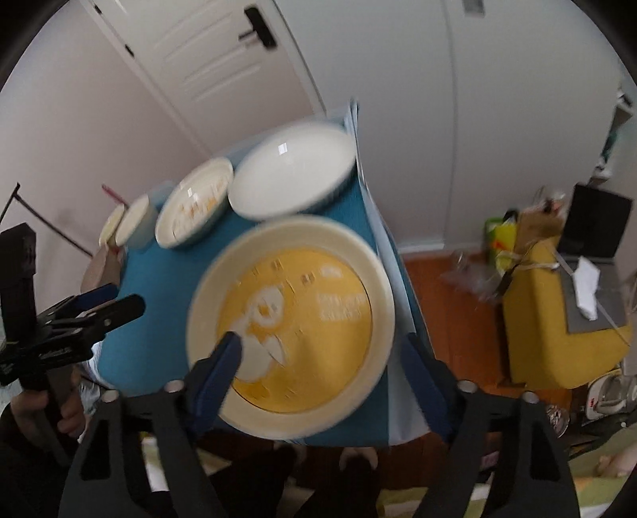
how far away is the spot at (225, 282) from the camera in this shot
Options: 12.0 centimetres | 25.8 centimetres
25.8 centimetres
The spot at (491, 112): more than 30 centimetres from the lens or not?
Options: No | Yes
Yes
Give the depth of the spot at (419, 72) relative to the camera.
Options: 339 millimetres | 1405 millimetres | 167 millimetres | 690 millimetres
339 millimetres
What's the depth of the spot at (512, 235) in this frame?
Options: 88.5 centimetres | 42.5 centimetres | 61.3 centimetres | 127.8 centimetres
61.3 centimetres
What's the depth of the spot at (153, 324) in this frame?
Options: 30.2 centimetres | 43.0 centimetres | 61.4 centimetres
30.2 centimetres
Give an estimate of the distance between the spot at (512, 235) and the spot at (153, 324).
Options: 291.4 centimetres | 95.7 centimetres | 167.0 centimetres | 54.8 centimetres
95.7 centimetres
